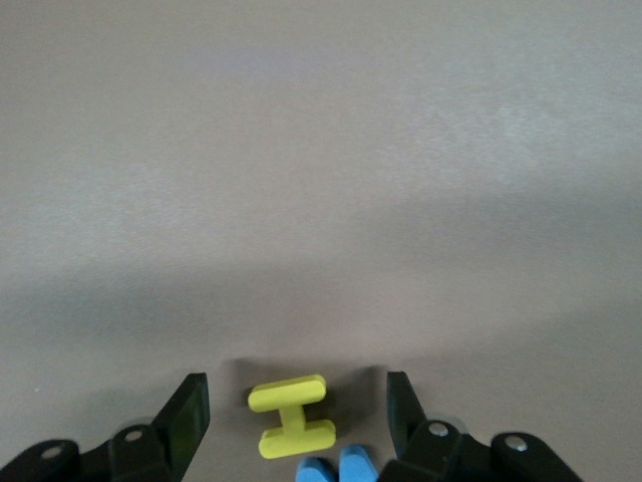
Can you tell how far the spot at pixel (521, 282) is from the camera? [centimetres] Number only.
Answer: 16.0
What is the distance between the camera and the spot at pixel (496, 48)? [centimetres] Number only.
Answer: 15.5
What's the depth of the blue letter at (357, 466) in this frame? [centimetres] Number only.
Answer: 15.9
